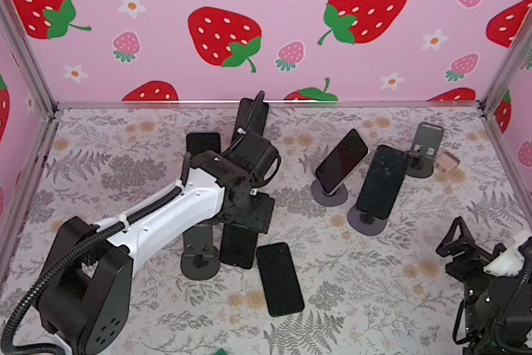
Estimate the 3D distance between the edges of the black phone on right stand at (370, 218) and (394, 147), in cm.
15.2
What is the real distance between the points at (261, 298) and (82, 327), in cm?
47.7
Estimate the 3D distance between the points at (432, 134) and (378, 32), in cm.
27.3
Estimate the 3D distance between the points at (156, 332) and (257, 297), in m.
0.201
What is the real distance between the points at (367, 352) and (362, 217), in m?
0.283
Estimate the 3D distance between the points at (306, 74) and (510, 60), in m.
0.503
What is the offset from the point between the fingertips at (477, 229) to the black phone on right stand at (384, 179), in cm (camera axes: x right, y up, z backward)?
-13.4, 8.3, -11.1
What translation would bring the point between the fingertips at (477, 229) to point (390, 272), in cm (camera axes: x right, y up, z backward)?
-12.2, -10.6, -11.0
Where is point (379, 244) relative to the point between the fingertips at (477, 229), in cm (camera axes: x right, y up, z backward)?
-13.1, -5.7, -15.3
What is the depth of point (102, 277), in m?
0.469
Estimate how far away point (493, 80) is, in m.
1.210
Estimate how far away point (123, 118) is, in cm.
120.9
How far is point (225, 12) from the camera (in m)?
1.061
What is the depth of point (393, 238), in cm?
98.6
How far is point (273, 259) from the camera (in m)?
0.952
